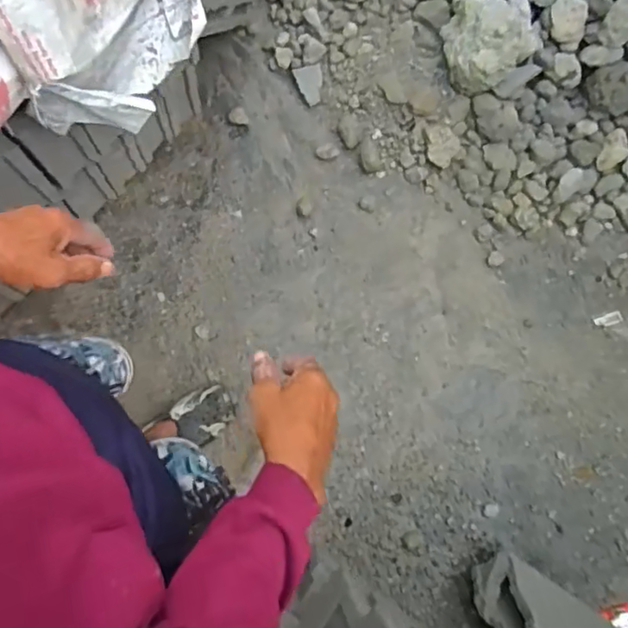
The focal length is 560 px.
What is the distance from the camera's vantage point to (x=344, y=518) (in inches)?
51.61

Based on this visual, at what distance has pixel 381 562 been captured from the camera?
1295 millimetres

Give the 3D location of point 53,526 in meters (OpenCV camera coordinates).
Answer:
(-0.151, 0.122, 0.328)

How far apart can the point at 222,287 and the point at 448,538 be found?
784 mm

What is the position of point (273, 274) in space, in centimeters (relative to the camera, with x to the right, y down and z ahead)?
(-10.2, -9.8, 138.9)

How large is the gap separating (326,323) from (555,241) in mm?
624

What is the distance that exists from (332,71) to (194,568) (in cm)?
137.7

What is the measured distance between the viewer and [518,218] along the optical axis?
143.9 cm

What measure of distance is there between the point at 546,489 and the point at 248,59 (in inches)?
52.35

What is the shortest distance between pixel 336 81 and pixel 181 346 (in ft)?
2.637

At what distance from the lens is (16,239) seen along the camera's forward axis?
458mm

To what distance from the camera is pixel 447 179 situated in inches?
57.19

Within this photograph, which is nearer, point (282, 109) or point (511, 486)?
point (511, 486)

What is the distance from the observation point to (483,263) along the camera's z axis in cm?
142.8

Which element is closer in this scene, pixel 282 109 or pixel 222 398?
pixel 222 398

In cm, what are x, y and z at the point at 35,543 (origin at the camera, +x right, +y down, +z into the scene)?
(-14.9, 12.2, 30.4)

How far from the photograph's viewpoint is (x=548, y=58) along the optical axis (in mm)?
1426

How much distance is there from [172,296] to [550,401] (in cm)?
95.0

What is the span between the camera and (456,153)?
1443 mm

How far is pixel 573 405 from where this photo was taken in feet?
4.524
